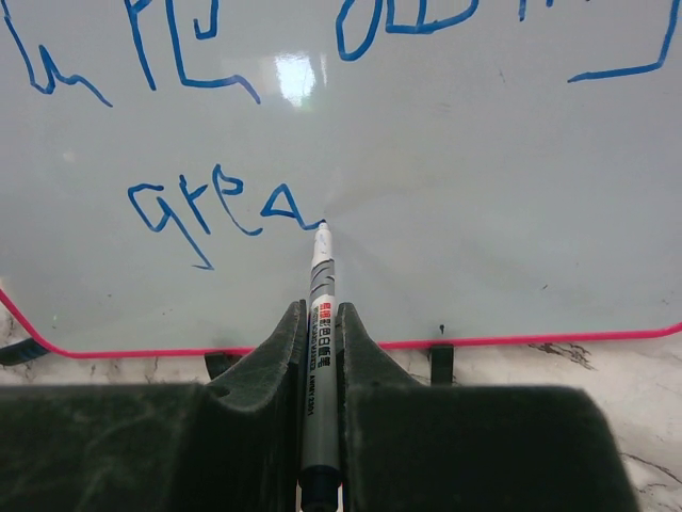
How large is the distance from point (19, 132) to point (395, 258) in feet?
0.63

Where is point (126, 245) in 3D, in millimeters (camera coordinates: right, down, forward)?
(-122, -7, 232)

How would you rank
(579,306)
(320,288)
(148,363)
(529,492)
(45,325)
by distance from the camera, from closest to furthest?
1. (529,492)
2. (320,288)
3. (579,306)
4. (45,325)
5. (148,363)

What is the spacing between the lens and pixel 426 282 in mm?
222

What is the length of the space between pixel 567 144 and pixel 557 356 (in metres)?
0.14

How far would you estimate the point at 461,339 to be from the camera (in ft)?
0.80

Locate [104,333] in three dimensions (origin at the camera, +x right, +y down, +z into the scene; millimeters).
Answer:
(-161, 50, 278)

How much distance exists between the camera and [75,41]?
0.17 metres

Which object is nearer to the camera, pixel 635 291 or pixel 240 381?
pixel 240 381

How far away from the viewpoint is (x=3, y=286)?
264 mm

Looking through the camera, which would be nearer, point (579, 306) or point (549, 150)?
point (549, 150)

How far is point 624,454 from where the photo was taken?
22.1 centimetres

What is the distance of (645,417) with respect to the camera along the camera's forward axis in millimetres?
228

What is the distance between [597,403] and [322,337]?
0.20 meters

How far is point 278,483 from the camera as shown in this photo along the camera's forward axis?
0.07 m

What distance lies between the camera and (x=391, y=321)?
0.24 meters

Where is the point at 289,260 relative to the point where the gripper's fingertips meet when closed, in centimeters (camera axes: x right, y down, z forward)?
(-2.4, -1.9, 7.6)

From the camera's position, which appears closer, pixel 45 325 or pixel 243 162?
pixel 243 162

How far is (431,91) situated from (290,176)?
73mm

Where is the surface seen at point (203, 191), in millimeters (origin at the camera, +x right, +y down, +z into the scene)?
(-70, -33, 206)

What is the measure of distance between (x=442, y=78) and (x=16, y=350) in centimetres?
36.2

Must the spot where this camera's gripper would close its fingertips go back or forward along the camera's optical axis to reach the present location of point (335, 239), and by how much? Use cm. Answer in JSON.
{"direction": "forward", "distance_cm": 6.5}

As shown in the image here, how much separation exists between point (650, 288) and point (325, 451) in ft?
0.66

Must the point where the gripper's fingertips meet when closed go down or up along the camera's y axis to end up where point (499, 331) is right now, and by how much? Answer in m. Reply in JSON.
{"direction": "down", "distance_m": 0.022}

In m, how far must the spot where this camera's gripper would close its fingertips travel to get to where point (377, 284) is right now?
0.08

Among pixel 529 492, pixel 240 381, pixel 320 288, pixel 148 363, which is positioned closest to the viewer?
pixel 529 492

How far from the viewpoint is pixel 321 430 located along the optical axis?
89mm
